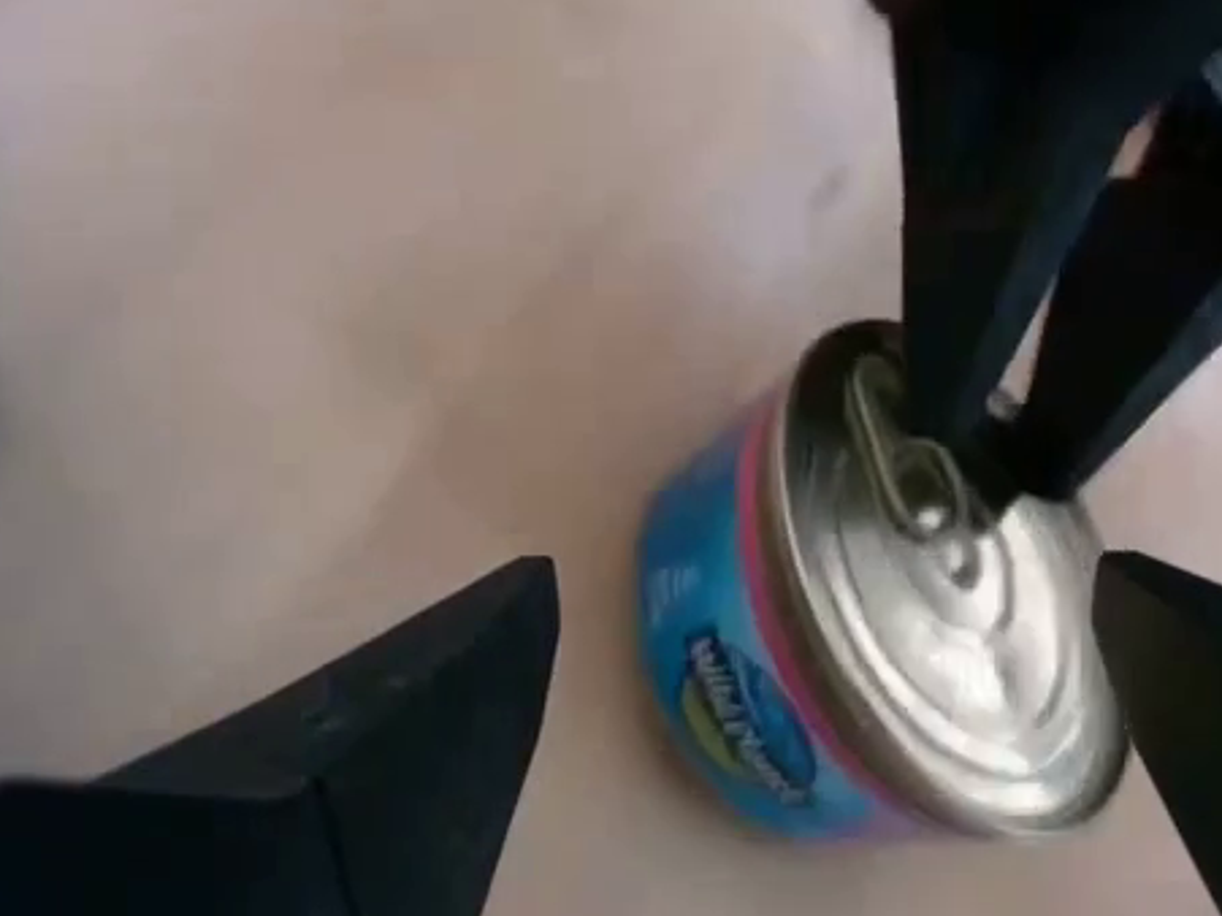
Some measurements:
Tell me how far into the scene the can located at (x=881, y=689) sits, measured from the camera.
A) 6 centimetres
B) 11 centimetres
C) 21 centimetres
B
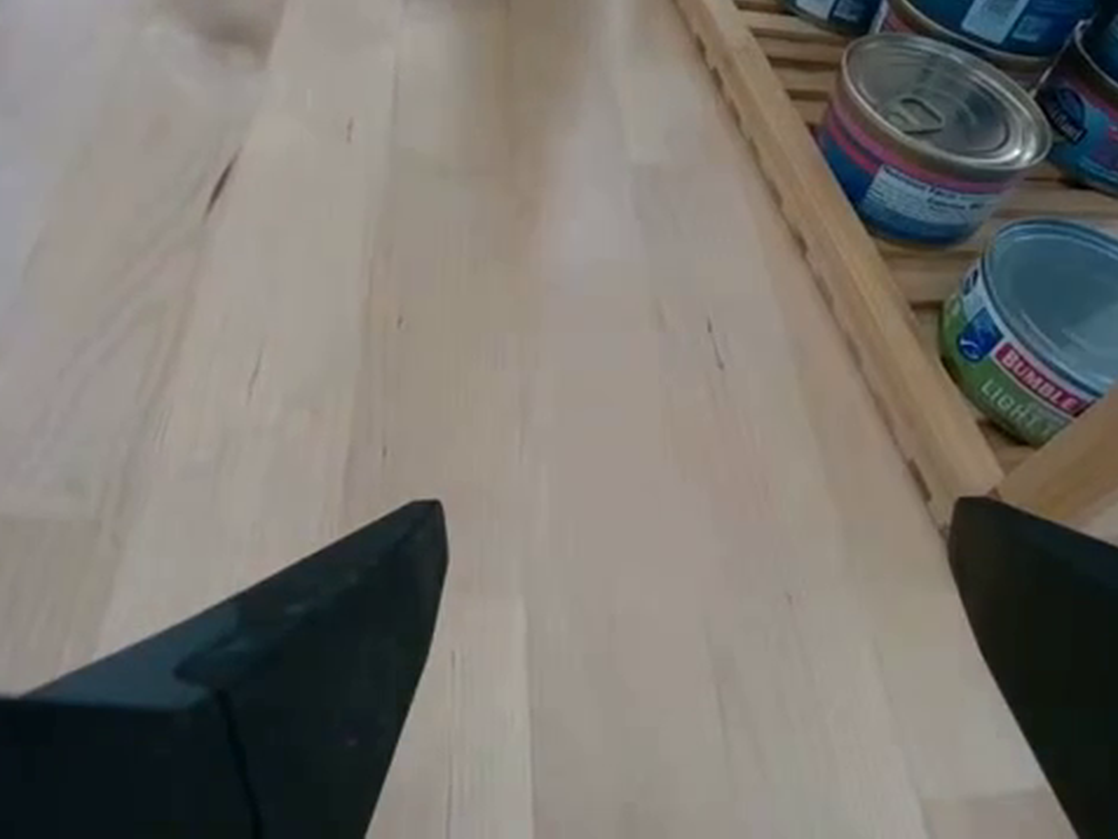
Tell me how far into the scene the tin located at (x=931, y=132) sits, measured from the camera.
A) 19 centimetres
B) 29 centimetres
B
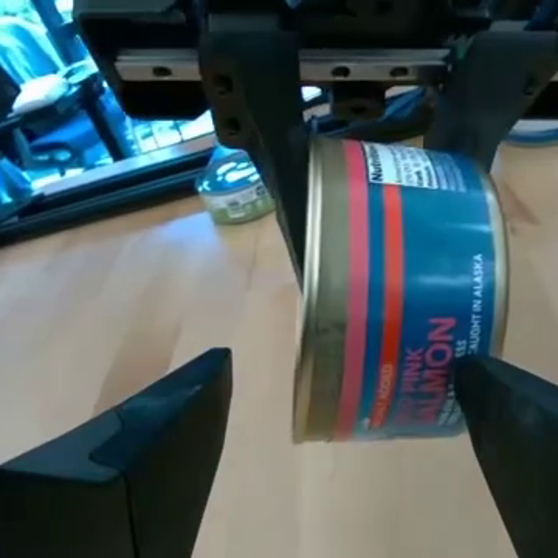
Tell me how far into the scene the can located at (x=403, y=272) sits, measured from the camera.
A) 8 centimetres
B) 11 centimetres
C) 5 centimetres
B
